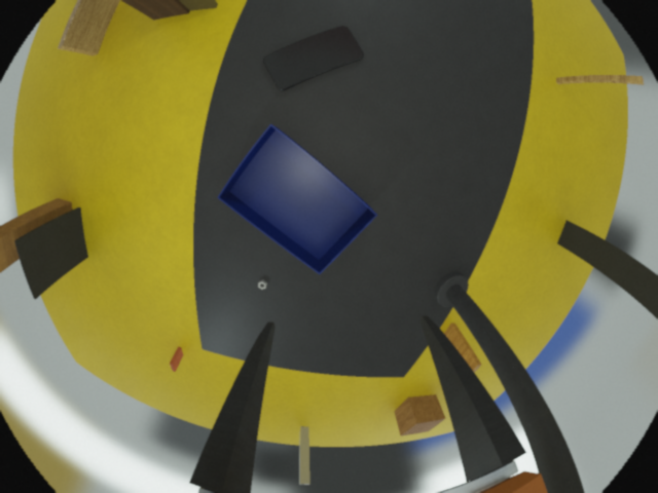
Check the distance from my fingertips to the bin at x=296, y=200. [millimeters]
approx 304 mm
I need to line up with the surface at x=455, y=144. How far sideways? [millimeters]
About 234 mm right.
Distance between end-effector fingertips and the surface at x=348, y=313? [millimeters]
Approximately 400 mm.
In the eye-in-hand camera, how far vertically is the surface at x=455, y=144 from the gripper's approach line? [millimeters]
I'd say 117 mm up.
